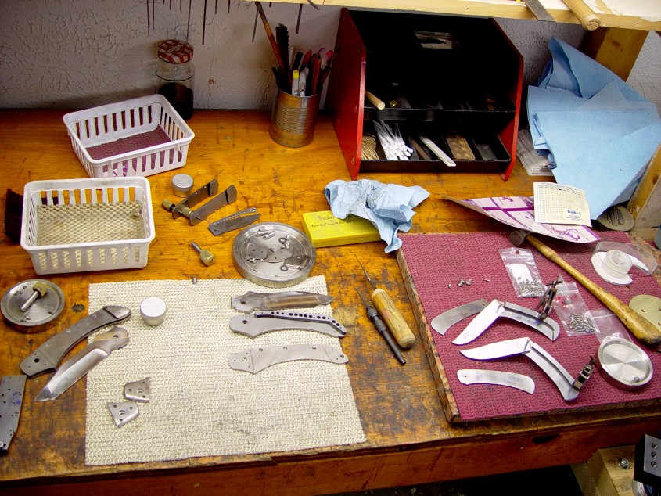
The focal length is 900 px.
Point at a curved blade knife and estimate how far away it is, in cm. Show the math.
Location: (533, 356)
Opposite edges: (461, 350), (573, 379)
Span in the image = √((573 - 461)² + (379 - 350)²) = 116 px
Real span ≈ 14.2 cm
Distance from the camera = focal length × real span / span in the image = 900 × 14.2 / 116 = 110.2 cm
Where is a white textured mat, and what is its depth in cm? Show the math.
Location: (210, 382)
Opposite edges: (95, 368), (353, 400)
Span in the image = √((353 - 95)² + (400 - 368)²) = 260 px
Real span ≈ 30.1 cm
Distance from the camera = focal length × real span / span in the image = 900 × 30.1 / 260 = 104.2 cm
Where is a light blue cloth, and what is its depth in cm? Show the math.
Location: (376, 205)
Opposite edges: (324, 191), (413, 215)
Span in the image = √((413 - 324)² + (215 - 191)²) = 92 px
Real span ≈ 12.7 cm
Distance from the camera = focal length × real span / span in the image = 900 × 12.7 / 92 = 124.2 cm
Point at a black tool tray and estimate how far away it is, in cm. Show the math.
Location: (426, 90)
Opposite edges: (334, 66), (519, 112)
Span in the image = √((519 - 334)² + (112 - 66)²) = 191 px
Real span ≈ 28.4 cm
Distance from the camera = focal length × real span / span in the image = 900 × 28.4 / 191 = 133.8 cm
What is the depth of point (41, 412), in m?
0.999
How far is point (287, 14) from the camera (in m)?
1.311
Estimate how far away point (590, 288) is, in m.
1.206
